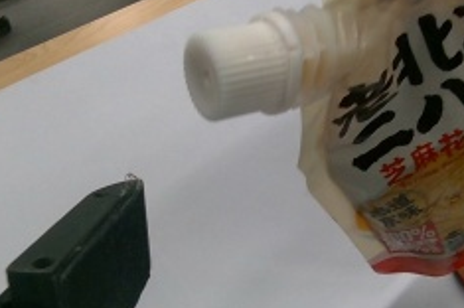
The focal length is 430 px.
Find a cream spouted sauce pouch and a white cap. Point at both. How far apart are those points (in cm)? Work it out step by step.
Cream spouted sauce pouch: at (413, 66), depth ≈ 11.2 cm
White cap: at (241, 58), depth ≈ 8.2 cm
Difference across the image ≈ 4.4 cm
Depth difference = 11.2 - 8.2 = 3.0 cm
Distance = √(difference across the image² + depth difference²) = √(4.4² + 3.0²) = 5.3 cm
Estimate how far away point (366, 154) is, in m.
0.130
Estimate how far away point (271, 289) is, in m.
0.236
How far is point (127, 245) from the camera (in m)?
0.085
